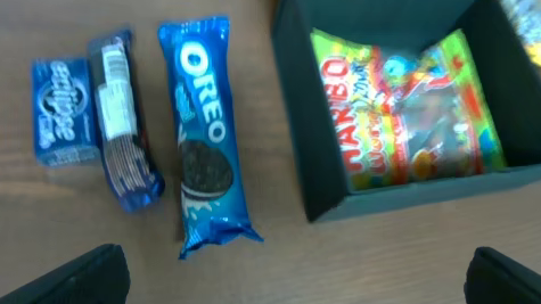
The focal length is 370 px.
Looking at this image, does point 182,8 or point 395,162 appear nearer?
point 395,162

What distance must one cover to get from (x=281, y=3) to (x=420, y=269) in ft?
0.80

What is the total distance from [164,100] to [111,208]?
9.3 centimetres

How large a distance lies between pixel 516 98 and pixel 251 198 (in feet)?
0.79

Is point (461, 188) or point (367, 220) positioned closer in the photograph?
point (461, 188)

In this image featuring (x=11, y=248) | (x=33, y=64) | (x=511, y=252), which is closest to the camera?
(x=11, y=248)

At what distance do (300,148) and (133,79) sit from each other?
14.7 cm

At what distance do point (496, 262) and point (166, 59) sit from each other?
0.27m

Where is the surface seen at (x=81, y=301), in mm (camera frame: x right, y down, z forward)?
(-39, 31, 81)

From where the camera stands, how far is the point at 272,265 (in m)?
0.27

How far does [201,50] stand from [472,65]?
10.28 inches

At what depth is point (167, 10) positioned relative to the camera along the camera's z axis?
1.108 feet

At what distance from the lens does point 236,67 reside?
12.91 inches

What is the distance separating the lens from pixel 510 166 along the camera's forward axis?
0.32m

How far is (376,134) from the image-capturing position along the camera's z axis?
0.974ft

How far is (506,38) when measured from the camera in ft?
1.01

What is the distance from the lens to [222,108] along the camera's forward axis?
0.27m

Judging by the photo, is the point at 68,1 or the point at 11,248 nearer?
the point at 11,248

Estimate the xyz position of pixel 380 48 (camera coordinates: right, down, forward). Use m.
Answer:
(0.110, -0.103, 0.356)

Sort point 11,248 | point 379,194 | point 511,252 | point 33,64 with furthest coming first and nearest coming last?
1. point 511,252
2. point 33,64
3. point 11,248
4. point 379,194

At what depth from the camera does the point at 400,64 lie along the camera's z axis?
0.34 meters

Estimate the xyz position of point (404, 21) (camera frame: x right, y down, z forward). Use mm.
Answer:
(133, -130, 352)

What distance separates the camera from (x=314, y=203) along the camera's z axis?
270mm
